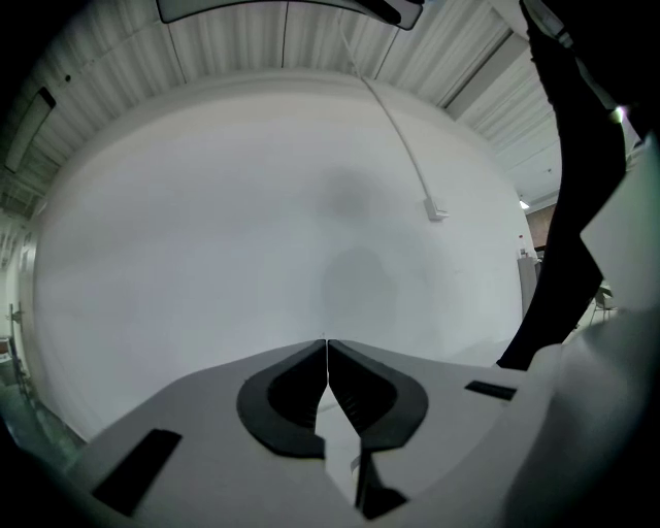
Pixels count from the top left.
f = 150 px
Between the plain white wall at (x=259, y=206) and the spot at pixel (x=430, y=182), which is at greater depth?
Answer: The spot at pixel (x=430, y=182).
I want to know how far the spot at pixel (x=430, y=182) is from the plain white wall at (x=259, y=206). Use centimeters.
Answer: 66 cm.
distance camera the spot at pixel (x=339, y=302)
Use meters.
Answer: 0.40 m.
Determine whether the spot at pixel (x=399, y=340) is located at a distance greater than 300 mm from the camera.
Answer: Yes.
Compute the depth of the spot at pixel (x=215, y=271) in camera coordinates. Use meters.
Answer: 0.36 m.
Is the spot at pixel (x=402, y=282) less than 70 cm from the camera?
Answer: Yes.
